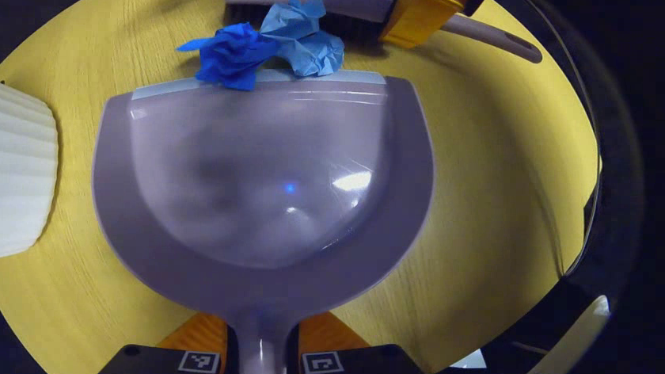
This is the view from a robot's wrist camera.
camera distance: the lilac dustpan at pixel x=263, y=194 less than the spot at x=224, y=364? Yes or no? No.
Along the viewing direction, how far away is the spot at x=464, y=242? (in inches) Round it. 8
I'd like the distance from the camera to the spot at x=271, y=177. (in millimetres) 154
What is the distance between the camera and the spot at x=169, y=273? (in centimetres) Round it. 11
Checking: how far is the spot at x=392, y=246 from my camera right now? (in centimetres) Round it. 14
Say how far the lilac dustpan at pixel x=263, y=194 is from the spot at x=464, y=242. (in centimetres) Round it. 18
